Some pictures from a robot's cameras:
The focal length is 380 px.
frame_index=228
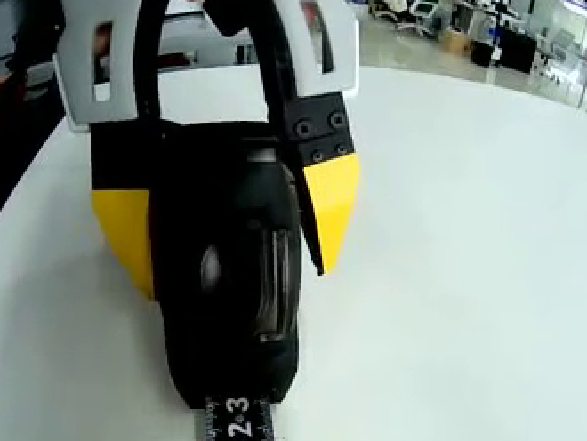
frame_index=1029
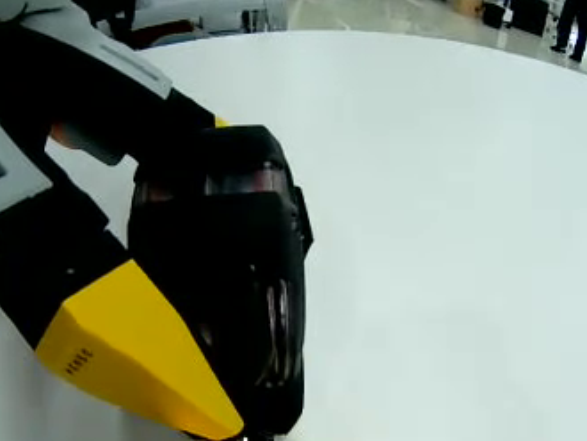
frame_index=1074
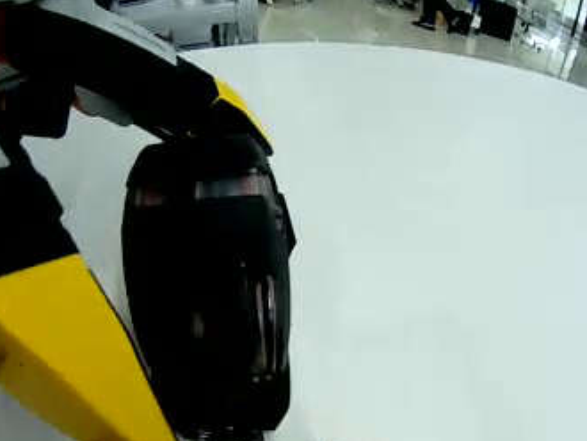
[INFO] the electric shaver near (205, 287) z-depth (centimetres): 9.5
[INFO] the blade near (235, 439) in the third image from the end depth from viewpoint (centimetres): 10.4
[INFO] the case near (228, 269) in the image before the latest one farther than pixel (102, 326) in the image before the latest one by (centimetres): 2.6
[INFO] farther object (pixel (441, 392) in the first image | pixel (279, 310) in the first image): pixel (441, 392) in the first image
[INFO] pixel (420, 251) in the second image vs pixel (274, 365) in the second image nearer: pixel (274, 365) in the second image
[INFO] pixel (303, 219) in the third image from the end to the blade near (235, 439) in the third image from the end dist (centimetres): 8.3
